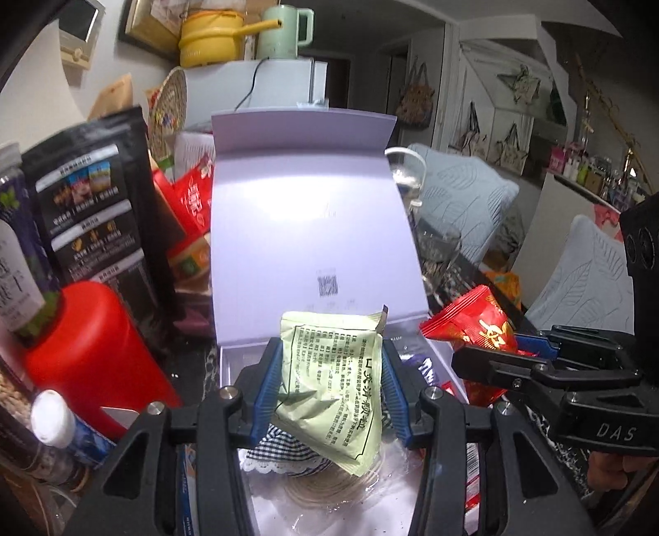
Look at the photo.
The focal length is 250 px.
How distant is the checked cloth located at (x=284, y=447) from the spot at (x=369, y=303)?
~15.7 cm
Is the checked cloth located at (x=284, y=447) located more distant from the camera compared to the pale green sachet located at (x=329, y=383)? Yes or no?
yes
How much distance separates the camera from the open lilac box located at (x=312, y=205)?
~26.5 cm
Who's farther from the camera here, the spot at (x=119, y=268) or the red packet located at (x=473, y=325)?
the spot at (x=119, y=268)
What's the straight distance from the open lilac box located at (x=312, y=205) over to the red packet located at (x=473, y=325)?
~20.3 cm
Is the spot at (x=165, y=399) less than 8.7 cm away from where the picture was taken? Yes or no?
no
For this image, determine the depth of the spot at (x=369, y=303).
~25.2 cm
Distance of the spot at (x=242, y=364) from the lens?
~22.2 cm
